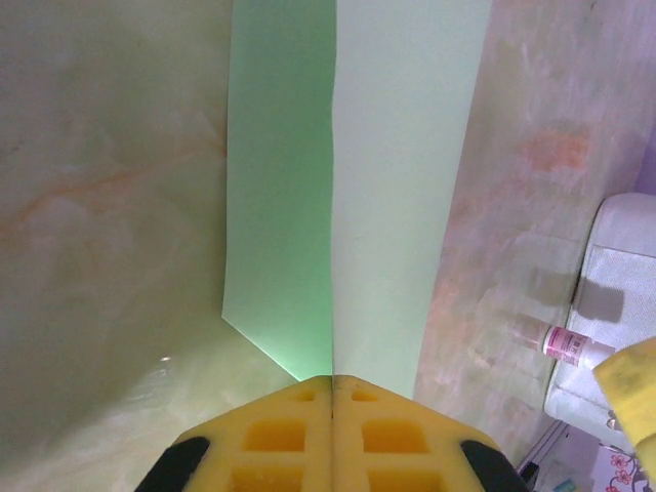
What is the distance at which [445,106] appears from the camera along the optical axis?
0.494ft

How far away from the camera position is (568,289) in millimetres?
386

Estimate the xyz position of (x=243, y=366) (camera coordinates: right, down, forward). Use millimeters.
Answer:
(-24, 34, 113)

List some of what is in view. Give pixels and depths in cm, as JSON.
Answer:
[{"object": "white box", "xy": [615, 309], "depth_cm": 38.0}, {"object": "little bottle", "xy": [569, 345], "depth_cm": 35.2}, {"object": "paper", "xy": [400, 185], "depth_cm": 14.2}]

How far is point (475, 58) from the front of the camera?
16.0 cm

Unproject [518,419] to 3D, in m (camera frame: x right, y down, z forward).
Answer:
(0.177, 0.162, 0.373)

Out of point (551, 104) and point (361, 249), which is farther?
point (551, 104)

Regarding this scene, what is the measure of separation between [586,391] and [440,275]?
0.330 m

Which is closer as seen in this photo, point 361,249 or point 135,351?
point 135,351

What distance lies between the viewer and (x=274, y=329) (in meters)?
0.105

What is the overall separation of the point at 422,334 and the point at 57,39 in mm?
168

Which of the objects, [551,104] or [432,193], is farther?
[551,104]

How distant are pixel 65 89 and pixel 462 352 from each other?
0.220m

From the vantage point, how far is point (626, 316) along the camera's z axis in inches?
14.69

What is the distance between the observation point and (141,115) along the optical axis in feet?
0.255

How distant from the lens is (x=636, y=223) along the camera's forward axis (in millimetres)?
372

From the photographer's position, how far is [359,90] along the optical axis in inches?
4.57

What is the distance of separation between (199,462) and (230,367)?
5.2 centimetres
